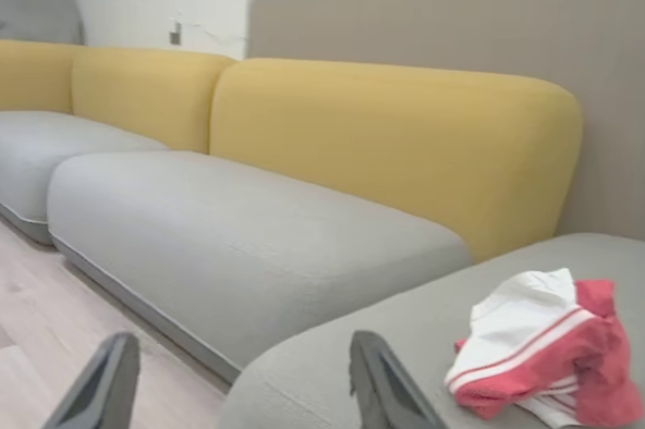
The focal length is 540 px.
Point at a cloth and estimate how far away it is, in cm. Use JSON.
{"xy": [545, 351], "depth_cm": 46.7}
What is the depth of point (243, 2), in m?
2.073
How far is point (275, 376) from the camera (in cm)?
60.6
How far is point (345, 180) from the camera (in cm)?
147.4
